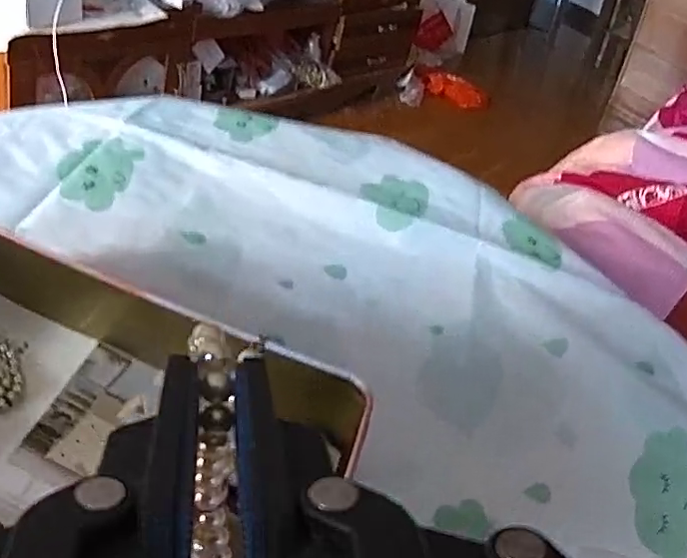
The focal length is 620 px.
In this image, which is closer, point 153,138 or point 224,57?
point 153,138

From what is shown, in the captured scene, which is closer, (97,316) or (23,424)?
(23,424)

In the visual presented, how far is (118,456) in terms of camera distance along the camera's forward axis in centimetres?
8.9

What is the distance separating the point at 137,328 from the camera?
0.779 feet

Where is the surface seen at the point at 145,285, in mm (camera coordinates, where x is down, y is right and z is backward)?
(4, -97, -289)

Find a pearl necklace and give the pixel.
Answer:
(213, 498)

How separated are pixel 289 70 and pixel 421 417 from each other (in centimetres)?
154.7

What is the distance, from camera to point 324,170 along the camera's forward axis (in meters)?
0.396

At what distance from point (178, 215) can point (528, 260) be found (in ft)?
0.700

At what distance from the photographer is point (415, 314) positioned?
32.4 centimetres

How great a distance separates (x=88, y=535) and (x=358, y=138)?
40.3 centimetres

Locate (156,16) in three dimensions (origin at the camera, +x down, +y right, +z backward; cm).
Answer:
(-52.0, -35.6, -108.8)

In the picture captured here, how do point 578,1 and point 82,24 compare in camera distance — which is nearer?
point 82,24

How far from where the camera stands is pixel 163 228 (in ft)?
1.052

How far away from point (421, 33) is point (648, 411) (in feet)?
7.757

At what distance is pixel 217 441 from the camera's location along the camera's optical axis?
11.6 centimetres

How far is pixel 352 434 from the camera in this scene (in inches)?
8.41

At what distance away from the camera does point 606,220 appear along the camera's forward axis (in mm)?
559
